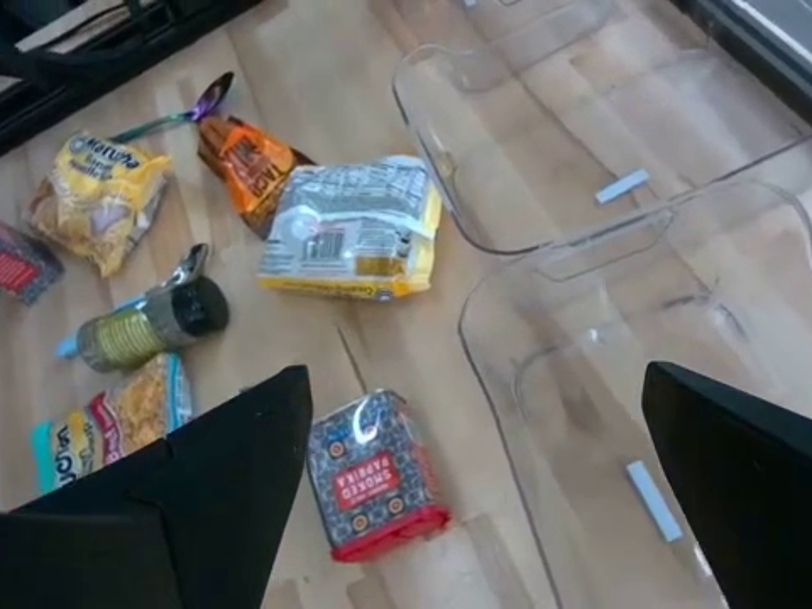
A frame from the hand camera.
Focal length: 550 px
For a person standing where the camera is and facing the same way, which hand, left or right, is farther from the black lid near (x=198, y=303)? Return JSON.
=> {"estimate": "right"}
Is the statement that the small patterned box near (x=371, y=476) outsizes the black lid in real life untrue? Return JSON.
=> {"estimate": "no"}
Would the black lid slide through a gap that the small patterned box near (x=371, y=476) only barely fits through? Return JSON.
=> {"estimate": "yes"}
